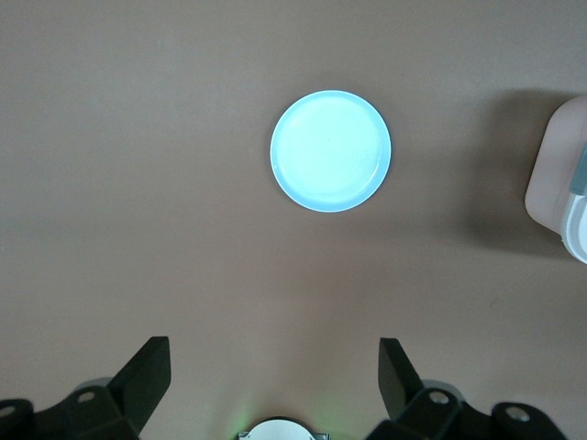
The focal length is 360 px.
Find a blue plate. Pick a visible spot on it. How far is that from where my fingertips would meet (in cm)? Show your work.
Where the fingertips would meet: pixel (274, 358), depth ≈ 16.4 cm
Blue plate: pixel (331, 142), depth ≈ 55.4 cm
Forward = object depth - fingertip depth = 55.4 - 16.4 = 39.0 cm
Right of the fingertips ≈ 6.5 cm
Down from the fingertips ≈ -18.9 cm
Straight-line distance = √(forward² + right² + down²) = √(39.0² + 6.5² + (-18.9)²) = 43.8 cm
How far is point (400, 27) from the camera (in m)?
0.509
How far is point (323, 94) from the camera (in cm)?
52.9
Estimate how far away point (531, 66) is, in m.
0.515
